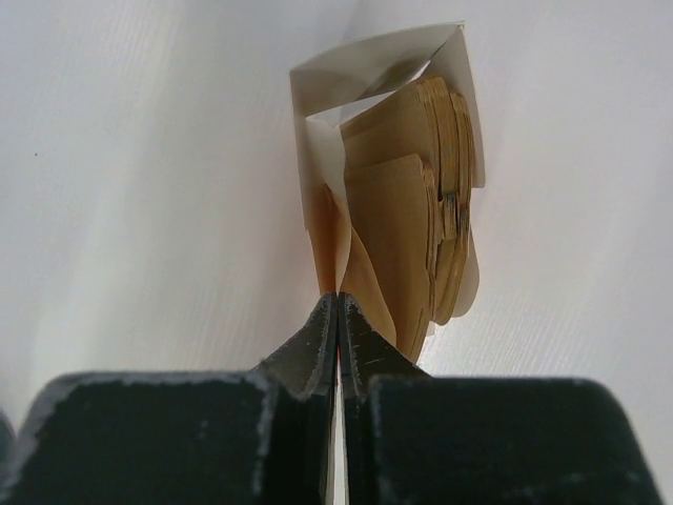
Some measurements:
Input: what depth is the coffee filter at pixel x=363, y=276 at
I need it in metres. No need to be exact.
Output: about 0.16 metres
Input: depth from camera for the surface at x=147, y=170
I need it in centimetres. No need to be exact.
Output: about 24 centimetres
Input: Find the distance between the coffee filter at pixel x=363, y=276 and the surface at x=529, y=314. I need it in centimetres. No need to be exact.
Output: about 15 centimetres
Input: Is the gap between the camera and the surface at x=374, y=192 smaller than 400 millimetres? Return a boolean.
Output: true
